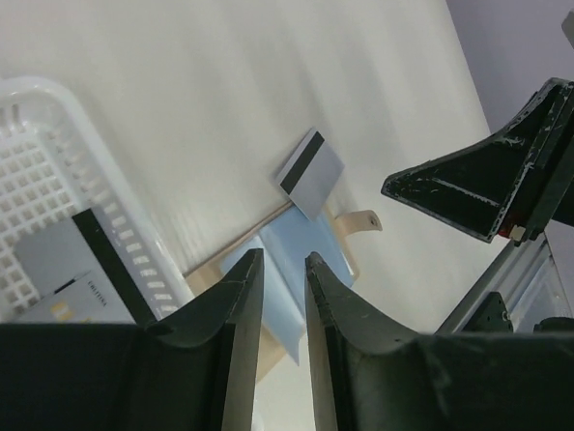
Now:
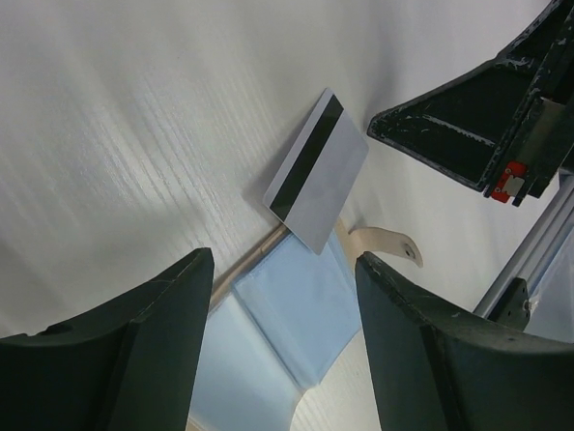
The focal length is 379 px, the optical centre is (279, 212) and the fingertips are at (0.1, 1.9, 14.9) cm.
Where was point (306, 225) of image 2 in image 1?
[304, 203]
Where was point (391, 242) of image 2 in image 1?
[362, 218]
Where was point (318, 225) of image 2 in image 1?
[311, 204]
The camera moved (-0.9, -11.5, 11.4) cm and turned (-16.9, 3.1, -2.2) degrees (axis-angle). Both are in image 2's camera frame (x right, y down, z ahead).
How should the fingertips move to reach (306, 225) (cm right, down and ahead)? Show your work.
In image 1: (304, 203)
Lens distortion: small
Without the rotation = (304, 203) rotated by (16.9, -3.1, 2.2) degrees = (287, 88)
Shift in y = 88 − 225 = -137 px
Pixels from centre = 88 − 212 = -124 px
Depth = (focal length × move down − pixels from centre × move ahead) ÷ shift = (379 × (-11.5) − (-124) × 11.4) ÷ (-137) = (-4358.5 − (-1413.6)) ÷ (-137) = -2944.9 ÷ (-137) = 21.5 cm
Right of the camera = (x − centre x) × depth ÷ focal length = (306 − 279) × 21.5 ÷ 379 = 1.5 cm
Down from the camera = (y − centre y) × depth ÷ focal length = (225 − 212) × 21.5 ÷ 379 = 0.7 cm
Offset = (right, down, depth) − fingertips = (1.5, 0.7, 21.5) − (0.1, 1.9, 14.9) = (1.4, -1.2, 6.6) cm
If I closed now, would that point be between the fingertips? no
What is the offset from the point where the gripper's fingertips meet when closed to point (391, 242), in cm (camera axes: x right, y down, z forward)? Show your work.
In image 1: (362, 218)
Lens distortion: small
Without the rotation = (362, 218) rotated by (16.9, -3.1, 2.2) degrees = (345, 107)
Shift in y = 107 − 242 = -135 px
Pixels from centre = 107 − 212 = -105 px
Depth = (focal length × move down − pixels from centre × move ahead) ÷ shift = (379 × (-11.5) − (-105) × 11.4) ÷ (-135) = (-4358.5 − (-1197)) ÷ (-135) = -3161.5 ÷ (-135) = 23.4 cm
Right of the camera = (x − centre x) × depth ÷ focal length = (391 − 279) × 23.4 ÷ 379 = 6.9 cm
Down from the camera = (y − centre y) × depth ÷ focal length = (242 − 212) × 23.4 ÷ 379 = 1.9 cm
Offset = (right, down, depth) − fingertips = (6.9, 1.9, 23.4) − (0.1, 1.9, 14.9) = (6.8, 0.0, 8.5) cm
If I closed now, would that point be between the fingertips? no
